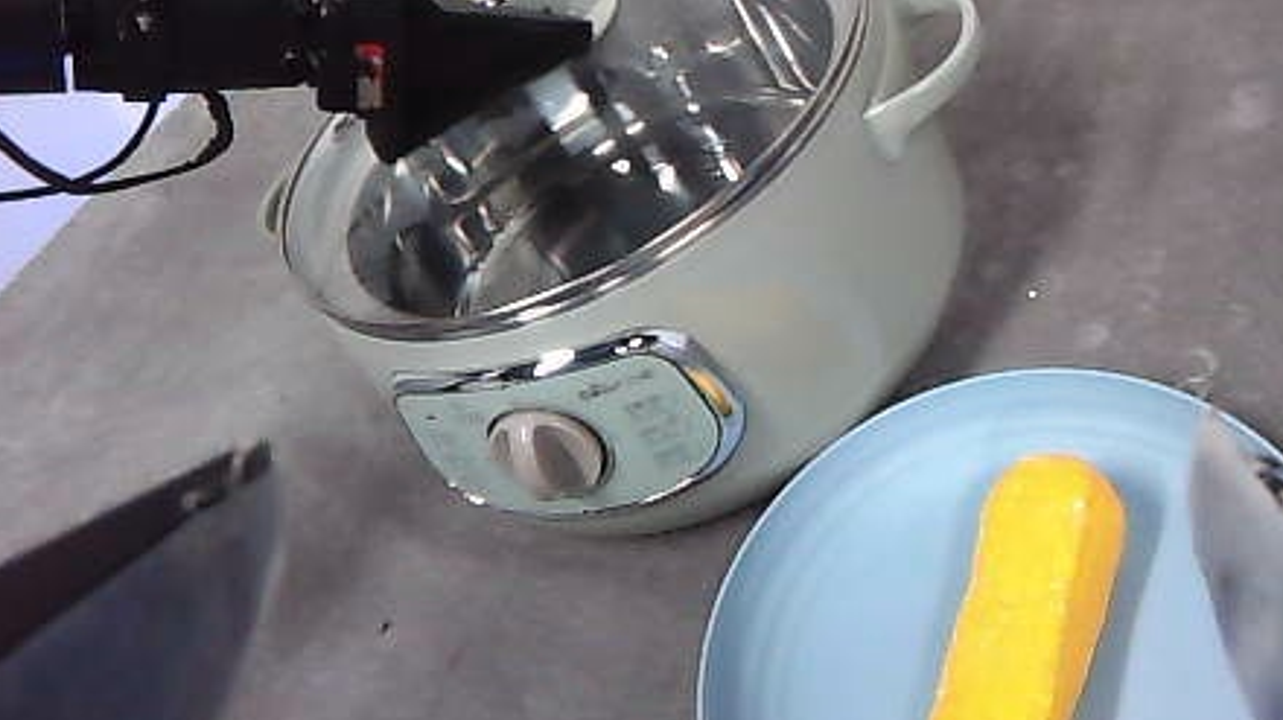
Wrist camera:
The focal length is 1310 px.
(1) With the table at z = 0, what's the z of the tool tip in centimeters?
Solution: 27.9
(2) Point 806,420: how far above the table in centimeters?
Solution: 4.0
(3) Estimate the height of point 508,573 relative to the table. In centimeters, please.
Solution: 0.0
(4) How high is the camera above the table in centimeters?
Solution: 37.9
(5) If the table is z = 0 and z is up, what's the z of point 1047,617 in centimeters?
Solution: 3.7
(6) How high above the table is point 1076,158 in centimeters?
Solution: 0.0
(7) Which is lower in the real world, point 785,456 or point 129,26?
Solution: point 785,456
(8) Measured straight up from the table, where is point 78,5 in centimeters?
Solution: 26.5
